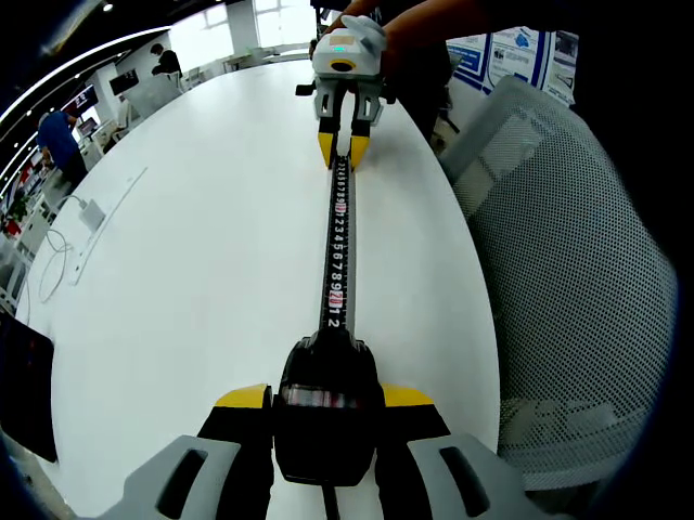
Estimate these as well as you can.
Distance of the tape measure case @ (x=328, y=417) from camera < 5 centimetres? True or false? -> false
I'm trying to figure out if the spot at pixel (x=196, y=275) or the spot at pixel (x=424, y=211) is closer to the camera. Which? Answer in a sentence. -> The spot at pixel (x=196, y=275) is closer to the camera.
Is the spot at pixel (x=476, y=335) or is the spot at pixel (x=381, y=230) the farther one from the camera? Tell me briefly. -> The spot at pixel (x=381, y=230), by depth.
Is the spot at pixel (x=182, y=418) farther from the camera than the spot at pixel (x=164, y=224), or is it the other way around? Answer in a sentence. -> The spot at pixel (x=164, y=224) is deeper.
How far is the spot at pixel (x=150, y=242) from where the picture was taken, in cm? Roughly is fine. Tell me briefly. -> 23 centimetres from the camera.
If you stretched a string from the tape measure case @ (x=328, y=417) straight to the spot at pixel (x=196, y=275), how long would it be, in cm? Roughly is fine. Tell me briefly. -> Just about 20 centimetres.
